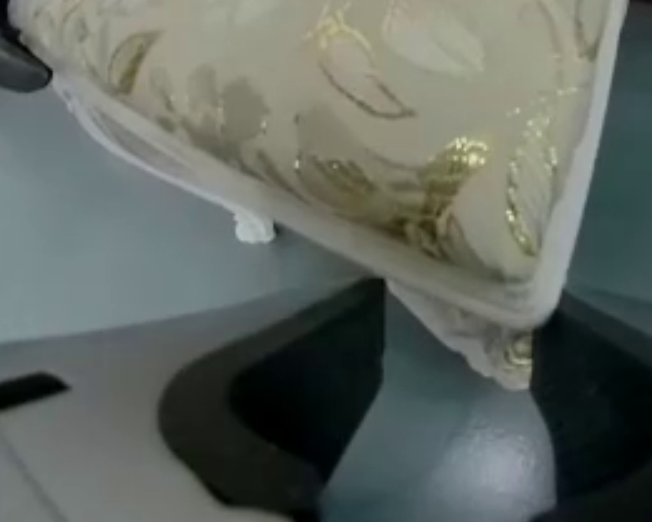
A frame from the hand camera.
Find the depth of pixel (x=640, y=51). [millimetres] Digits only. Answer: 403
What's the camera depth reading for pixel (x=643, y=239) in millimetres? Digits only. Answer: 370
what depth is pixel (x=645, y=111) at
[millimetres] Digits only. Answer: 388
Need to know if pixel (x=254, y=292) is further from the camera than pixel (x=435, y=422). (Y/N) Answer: Y.
